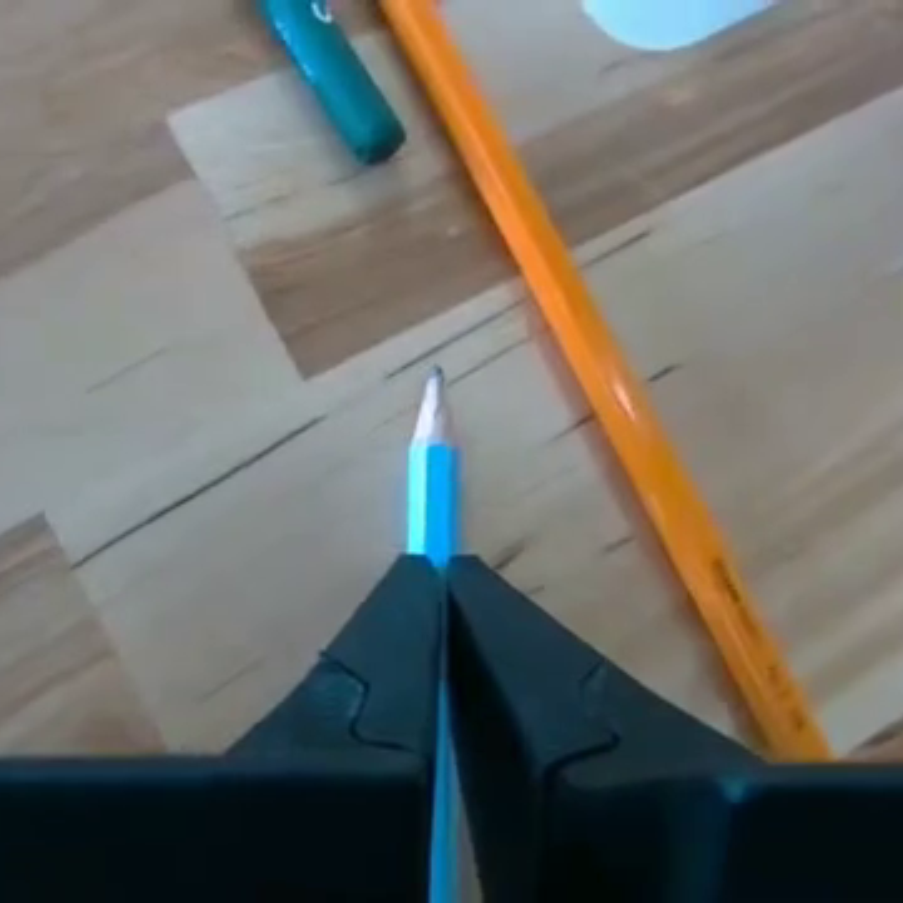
[request] am I lined up on the orange pencil seen at (593, 377) to within 4.5 cm
Answer yes or no.
[reply] yes
[request] How far away does the blue pencil seen at (427, 482) sit from the point where this was shot? Use cm. No need to be exact.
[reply] 12 cm from the camera.
[request] In image space from the wrist cam, does the gripper go up or down toward the blue pencil seen at (427, 482)?
[reply] I'd say up.
[request] I want to know how far the orange pencil seen at (593, 377) is from the camera. Use cm. No need to be exact.
[reply] It's about 12 cm away.
